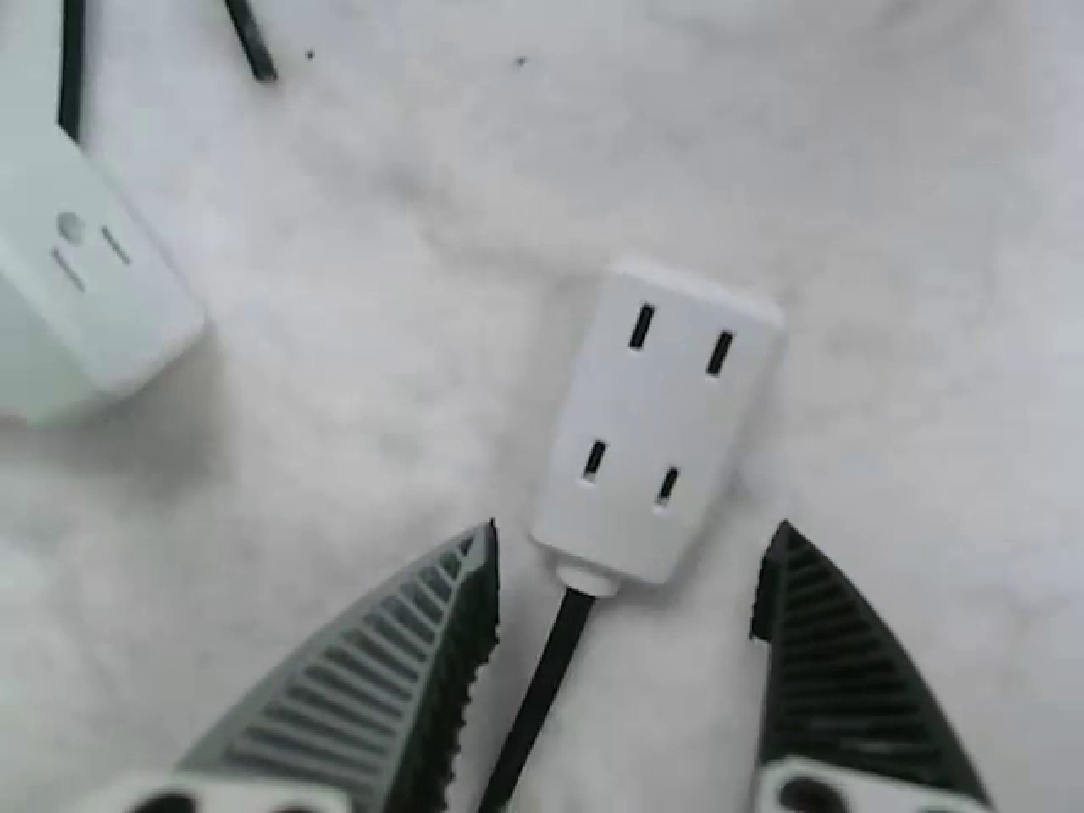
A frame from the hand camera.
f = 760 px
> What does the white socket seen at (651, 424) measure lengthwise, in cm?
about 5cm
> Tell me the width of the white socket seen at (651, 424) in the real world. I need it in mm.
about 28mm
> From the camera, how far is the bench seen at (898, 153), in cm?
about 12cm
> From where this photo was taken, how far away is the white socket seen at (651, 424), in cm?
about 12cm
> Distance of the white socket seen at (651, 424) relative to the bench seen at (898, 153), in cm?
about 6cm
